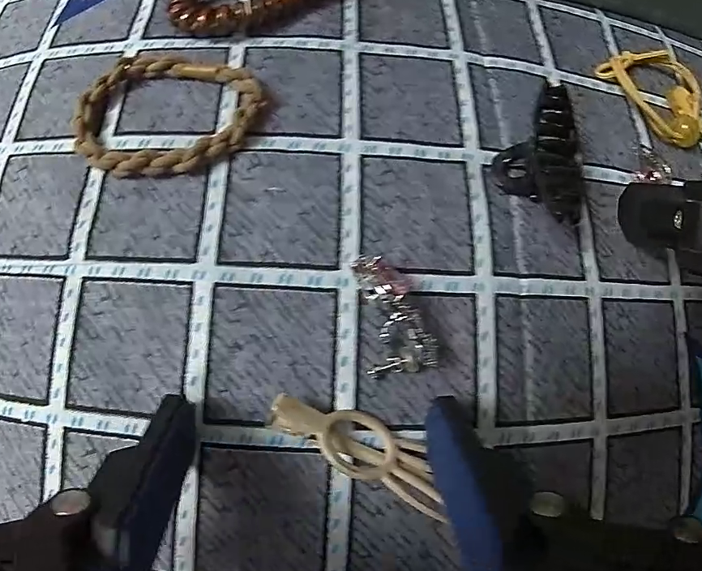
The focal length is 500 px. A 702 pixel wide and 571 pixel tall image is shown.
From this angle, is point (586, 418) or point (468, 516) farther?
point (586, 418)

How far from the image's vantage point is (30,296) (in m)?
0.125

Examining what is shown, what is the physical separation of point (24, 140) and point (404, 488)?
162 mm

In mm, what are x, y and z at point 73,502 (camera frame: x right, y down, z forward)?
(-47, 38, 70)

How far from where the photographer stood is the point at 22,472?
0.111m

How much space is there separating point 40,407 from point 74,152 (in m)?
0.081

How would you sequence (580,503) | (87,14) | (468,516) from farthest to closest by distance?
(87,14), (580,503), (468,516)

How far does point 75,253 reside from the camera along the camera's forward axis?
13.0 cm

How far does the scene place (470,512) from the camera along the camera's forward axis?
0.279 feet

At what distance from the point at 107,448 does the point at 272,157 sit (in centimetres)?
9.6

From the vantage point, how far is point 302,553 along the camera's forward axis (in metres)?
0.115

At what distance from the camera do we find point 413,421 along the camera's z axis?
0.129m

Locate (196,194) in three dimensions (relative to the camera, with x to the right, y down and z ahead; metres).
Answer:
(-0.045, -0.027, 0.140)

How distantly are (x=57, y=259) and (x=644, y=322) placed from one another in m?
0.185

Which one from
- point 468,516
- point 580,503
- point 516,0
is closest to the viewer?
point 468,516

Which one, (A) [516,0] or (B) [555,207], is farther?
(A) [516,0]

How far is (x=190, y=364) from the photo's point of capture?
12.6 cm

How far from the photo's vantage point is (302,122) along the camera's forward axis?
150 mm

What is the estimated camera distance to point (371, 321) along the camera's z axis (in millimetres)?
135

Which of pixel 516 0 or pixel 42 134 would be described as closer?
pixel 42 134

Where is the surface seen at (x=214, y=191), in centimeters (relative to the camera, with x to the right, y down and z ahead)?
(-4.0, -2.7, 14.0)

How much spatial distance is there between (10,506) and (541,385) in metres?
0.156

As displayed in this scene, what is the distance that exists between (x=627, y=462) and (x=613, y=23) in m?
0.187
